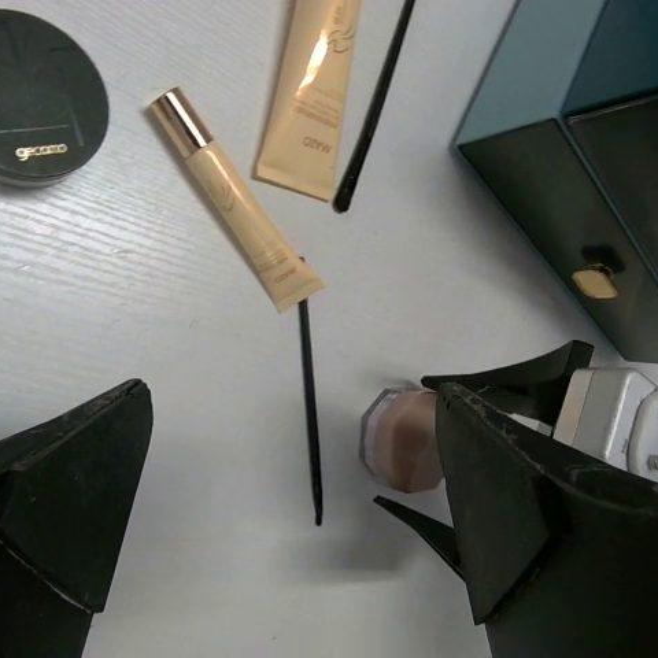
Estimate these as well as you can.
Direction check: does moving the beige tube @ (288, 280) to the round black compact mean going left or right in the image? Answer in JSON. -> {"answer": "left"}
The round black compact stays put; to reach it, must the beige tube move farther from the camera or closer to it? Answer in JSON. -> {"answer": "closer"}
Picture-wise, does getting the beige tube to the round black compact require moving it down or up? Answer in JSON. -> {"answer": "up"}
